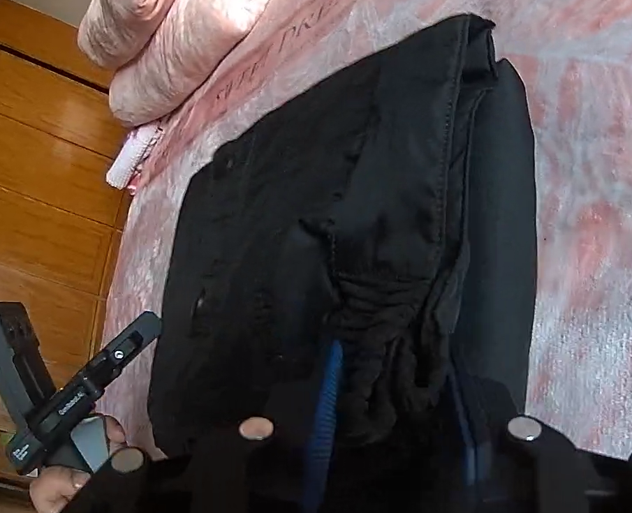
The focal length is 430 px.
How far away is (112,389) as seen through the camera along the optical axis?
827mm

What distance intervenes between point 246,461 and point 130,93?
3.709 feet

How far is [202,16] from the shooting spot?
70.5 centimetres

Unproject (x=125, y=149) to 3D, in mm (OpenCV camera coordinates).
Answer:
(-578, -309, 1167)

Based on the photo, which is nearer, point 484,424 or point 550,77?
point 484,424

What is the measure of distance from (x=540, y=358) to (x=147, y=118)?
45.21 inches

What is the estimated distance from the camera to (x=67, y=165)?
6.818 feet

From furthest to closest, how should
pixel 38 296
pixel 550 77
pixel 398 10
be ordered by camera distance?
pixel 38 296 → pixel 398 10 → pixel 550 77

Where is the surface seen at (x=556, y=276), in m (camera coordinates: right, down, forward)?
(0.099, 0.009, 0.158)

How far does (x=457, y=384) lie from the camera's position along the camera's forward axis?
94mm

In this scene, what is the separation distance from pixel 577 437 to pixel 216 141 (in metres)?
0.600

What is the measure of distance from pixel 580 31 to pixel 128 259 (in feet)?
3.184

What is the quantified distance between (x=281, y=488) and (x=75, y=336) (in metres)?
2.302

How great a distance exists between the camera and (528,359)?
14.3cm

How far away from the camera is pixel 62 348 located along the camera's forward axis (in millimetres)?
1901

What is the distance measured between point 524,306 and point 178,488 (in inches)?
5.04

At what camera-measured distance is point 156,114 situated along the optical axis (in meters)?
1.037

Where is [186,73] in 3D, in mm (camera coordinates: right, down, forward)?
(-290, -382, 834)

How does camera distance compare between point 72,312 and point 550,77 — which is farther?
point 72,312

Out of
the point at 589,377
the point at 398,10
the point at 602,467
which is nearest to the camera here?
the point at 602,467

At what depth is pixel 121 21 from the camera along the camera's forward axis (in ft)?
2.484

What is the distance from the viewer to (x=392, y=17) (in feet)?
1.051

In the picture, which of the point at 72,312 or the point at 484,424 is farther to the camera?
the point at 72,312
